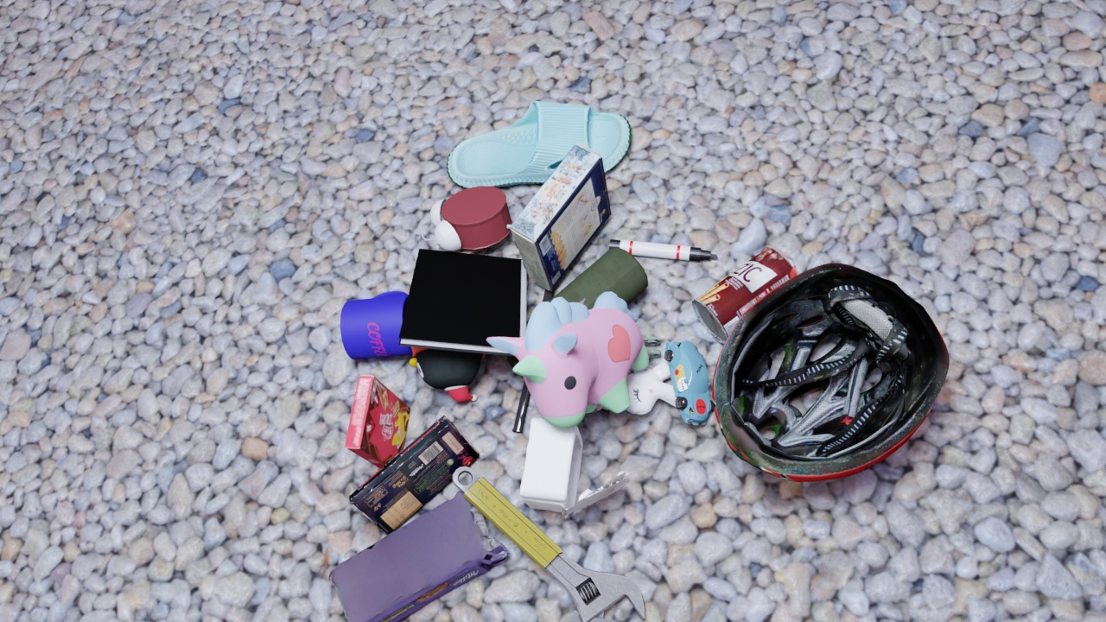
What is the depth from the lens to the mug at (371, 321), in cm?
106.9
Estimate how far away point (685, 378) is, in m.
0.961
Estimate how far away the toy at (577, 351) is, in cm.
91.4
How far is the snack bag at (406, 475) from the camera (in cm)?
97.9
